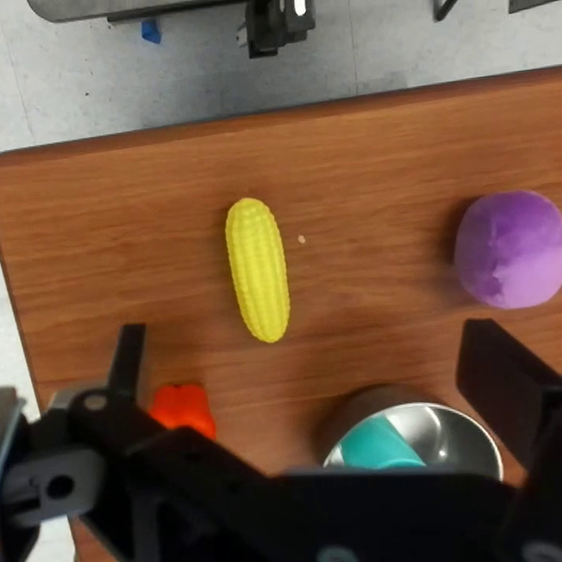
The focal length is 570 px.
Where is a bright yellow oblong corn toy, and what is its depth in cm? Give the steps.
Location: (254, 240)
Endpoints: (247, 198), (270, 342)
Size in pixels = sqrt((270 - 247)^2 + (342 - 198)^2) = 146 px
Physical size ≈ 9.3 cm
Depth = focal length * physical size / size in pixels = 570 * 9.3 / 146 = 36.3 cm
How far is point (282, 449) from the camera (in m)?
0.424
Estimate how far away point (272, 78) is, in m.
1.043
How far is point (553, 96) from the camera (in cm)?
35.4
